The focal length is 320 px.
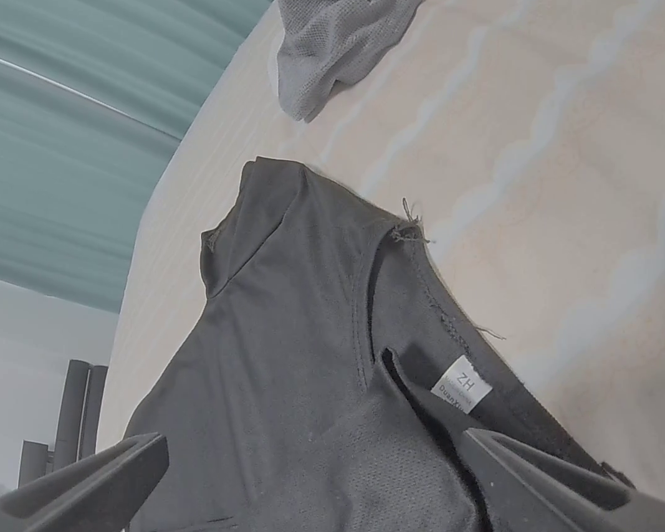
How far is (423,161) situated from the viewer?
18.7 centimetres

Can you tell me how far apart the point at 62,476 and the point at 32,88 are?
1906 mm

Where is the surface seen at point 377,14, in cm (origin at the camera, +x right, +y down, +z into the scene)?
(4.1, -21.0, 23.1)

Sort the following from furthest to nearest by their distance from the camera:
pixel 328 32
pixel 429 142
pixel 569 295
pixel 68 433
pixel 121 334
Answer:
pixel 68 433, pixel 121 334, pixel 328 32, pixel 429 142, pixel 569 295

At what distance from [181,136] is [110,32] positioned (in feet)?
1.99

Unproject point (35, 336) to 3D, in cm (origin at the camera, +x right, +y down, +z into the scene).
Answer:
(-215.2, 49.9, 174.6)

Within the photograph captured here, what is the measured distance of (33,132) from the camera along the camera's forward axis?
118.8 cm

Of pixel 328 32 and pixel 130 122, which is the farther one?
pixel 130 122

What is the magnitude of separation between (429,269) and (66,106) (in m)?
1.84

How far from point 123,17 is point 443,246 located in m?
1.63

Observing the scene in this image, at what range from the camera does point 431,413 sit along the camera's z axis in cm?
11.1

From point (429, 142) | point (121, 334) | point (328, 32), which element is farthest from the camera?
point (121, 334)

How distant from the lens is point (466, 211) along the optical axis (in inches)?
6.14

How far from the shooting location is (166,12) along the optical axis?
104.8cm

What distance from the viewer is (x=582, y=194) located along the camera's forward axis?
0.378 feet

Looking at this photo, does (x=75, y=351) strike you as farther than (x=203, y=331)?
Yes

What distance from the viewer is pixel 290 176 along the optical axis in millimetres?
266

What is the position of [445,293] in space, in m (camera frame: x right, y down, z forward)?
(0.053, 0.012, 0.148)

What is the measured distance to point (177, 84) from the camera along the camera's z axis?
1286 mm

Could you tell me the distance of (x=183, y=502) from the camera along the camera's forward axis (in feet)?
0.86

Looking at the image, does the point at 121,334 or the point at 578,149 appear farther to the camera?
the point at 121,334

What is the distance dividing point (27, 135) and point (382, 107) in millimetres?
1947

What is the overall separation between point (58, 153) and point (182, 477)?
1857 millimetres
